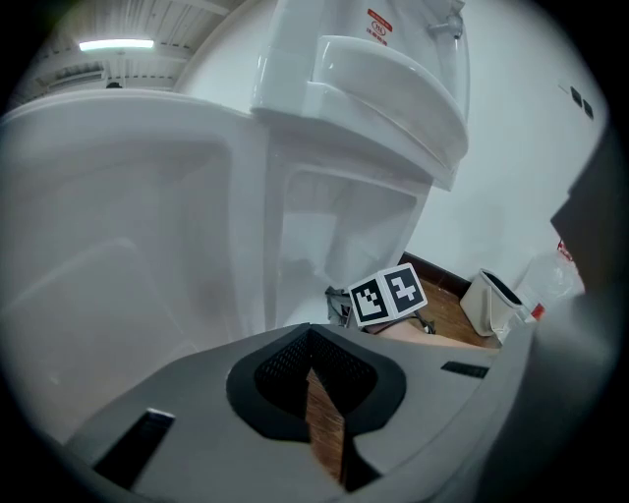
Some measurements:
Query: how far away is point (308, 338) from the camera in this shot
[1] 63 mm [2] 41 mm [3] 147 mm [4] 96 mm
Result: 4
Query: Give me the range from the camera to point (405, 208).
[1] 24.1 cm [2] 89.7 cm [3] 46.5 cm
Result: 1
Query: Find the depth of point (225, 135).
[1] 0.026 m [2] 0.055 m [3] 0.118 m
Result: 2
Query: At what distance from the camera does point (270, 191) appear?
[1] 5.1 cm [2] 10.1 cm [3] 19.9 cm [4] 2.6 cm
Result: 2
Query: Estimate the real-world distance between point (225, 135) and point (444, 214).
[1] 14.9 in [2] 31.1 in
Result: 2
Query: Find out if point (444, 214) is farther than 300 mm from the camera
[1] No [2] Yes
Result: 2
